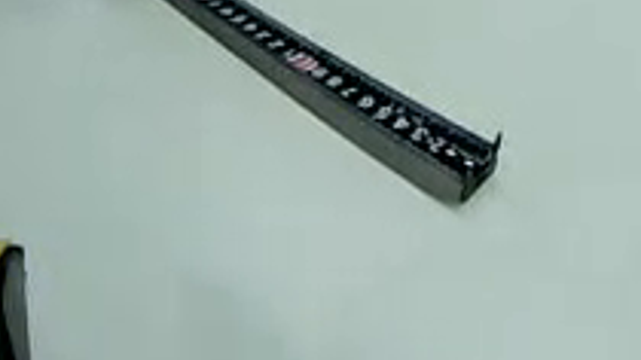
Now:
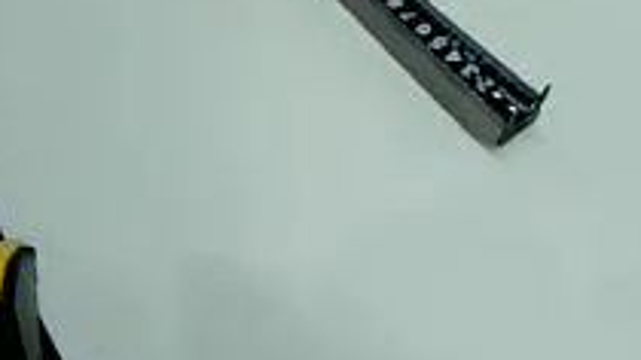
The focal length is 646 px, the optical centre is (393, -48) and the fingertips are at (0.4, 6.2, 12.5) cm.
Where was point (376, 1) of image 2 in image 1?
[316, 82]
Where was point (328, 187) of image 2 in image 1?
[297, 271]
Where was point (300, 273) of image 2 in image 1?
[287, 338]
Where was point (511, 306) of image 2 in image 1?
[503, 354]
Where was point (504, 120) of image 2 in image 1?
[462, 176]
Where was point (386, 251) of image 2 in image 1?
[366, 323]
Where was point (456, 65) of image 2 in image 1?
[405, 131]
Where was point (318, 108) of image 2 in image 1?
[275, 195]
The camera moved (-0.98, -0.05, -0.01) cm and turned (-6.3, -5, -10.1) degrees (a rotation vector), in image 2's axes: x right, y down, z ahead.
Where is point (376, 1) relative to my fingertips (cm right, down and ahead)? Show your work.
Match in image 1: (316, 82)
Lens distortion: too large to triangulate
Depth ≈ 29.7 cm
Right of the camera = (x - centre x) · depth / focal length = (376 - 393) · 29.7 / 646 = -0.8 cm
Down from the camera = (y - centre y) · depth / focal length = (1 - (-48)) · 29.7 / 646 = 2.3 cm
From the fingertips = (right, down, depth) - fingertips = (-0.8, 2.3, 29.7) - (0.4, 6.2, 12.5) = (-1.2, -3.9, 17.2) cm
Would the fingertips close on that exact spot? no
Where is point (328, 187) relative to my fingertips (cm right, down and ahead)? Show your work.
Match in image 1: (297, 271)
Lens distortion: too large to triangulate
Depth ≈ 23.8 cm
Right of the camera ≈ -2.5 cm
Down from the camera ≈ 9.1 cm
From the fingertips = (right, down, depth) - fingertips = (-2.5, 9.1, 23.8) - (0.4, 6.2, 12.5) = (-2.9, 2.9, 11.3) cm
Would the fingertips close on that exact spot? no
